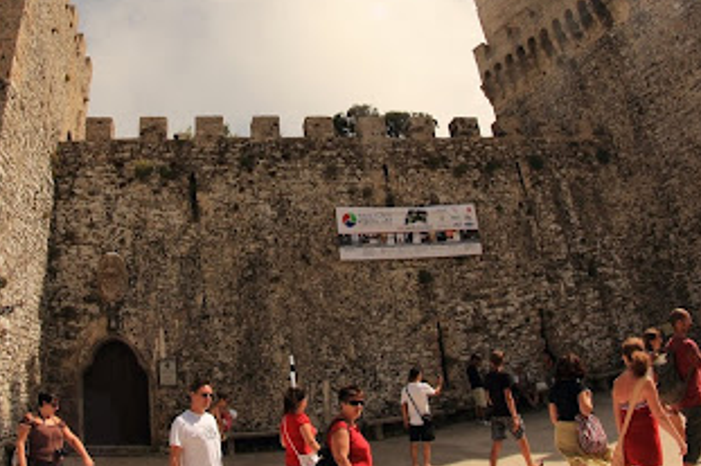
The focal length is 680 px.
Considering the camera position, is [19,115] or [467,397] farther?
[467,397]

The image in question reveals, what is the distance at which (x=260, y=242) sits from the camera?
54.7 ft

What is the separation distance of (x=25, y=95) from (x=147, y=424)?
768cm

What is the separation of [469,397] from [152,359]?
7301mm

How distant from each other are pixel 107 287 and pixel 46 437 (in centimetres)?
833

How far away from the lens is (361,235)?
17.3 meters

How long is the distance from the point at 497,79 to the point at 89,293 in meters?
16.0

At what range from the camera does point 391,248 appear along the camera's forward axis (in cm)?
1743

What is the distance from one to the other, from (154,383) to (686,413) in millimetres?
10533

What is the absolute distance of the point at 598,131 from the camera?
20.9m

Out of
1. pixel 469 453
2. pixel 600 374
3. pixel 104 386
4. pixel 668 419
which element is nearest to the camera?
pixel 668 419

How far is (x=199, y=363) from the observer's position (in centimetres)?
1539

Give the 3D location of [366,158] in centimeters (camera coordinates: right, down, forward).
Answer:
(38, -203, 1825)

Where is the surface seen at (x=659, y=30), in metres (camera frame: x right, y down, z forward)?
(8.45, -5.68, 19.40)

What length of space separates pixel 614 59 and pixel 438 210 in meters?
7.46

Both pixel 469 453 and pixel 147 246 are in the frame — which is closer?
pixel 469 453

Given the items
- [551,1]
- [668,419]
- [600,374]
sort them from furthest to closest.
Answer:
1. [551,1]
2. [600,374]
3. [668,419]

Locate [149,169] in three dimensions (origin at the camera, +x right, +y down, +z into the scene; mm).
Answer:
(-5020, -1586, 16582)

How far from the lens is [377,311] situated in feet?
55.4

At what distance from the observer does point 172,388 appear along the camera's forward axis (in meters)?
15.2

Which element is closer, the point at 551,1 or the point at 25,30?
the point at 25,30

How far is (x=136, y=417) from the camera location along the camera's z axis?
50.4ft

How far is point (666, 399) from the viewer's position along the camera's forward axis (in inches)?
321
